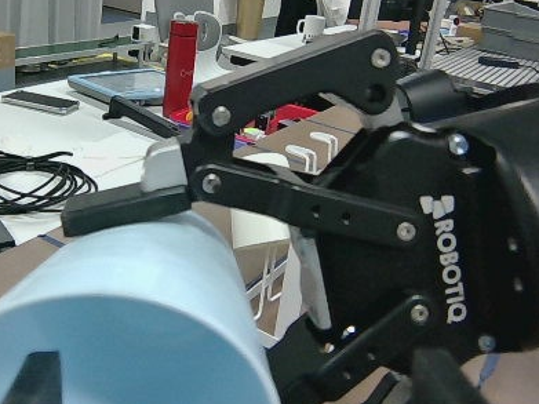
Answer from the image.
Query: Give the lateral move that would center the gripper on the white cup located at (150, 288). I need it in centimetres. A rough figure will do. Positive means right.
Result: -2
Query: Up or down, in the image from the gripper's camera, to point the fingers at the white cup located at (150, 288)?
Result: up
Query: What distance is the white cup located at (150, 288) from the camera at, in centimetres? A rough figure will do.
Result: 13
